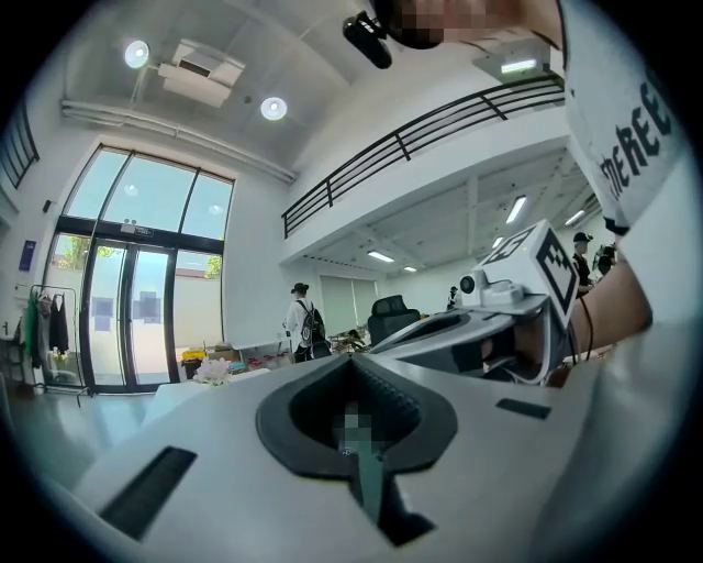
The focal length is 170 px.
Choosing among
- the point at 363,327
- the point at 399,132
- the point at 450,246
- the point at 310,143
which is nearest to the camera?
the point at 399,132

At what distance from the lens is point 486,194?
2202 millimetres

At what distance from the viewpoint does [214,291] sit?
9.120 ft

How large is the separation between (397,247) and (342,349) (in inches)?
123.46

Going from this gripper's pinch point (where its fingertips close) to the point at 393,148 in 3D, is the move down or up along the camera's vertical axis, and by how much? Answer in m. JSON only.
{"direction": "up", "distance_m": 2.164}

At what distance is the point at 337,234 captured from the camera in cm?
291.6

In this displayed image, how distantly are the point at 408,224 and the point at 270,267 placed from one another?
3.185 meters

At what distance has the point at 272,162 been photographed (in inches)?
143.96

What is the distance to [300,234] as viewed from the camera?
3.377 meters

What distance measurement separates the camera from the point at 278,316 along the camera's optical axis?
350.4 centimetres

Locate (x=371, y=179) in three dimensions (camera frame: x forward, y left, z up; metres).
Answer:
(2.385, -0.356, 1.565)

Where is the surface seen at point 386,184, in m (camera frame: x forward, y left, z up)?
(2.130, -0.520, 1.336)

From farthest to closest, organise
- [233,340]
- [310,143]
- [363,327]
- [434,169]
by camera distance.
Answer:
[363,327] > [310,143] > [233,340] > [434,169]

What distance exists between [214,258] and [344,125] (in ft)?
13.232

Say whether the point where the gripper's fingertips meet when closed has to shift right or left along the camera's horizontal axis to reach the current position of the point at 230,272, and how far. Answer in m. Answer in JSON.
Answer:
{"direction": "left", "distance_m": 2.392}

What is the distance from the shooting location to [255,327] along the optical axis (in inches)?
120.02

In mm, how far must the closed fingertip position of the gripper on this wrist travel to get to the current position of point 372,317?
1585

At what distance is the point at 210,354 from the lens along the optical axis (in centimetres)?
210.2

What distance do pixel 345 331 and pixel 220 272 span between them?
12.895ft

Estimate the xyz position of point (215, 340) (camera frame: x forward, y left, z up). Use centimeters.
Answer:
(257.4, 257.5, -119.7)

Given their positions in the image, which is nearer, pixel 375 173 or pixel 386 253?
pixel 375 173

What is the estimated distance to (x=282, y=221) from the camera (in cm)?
405.9

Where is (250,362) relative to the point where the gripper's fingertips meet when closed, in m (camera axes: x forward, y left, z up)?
(2.193, 1.614, -1.320)

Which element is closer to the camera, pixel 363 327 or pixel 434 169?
pixel 434 169

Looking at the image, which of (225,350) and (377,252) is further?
(377,252)

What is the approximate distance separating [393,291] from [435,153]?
5.607 m

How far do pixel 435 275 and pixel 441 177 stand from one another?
4.960 m
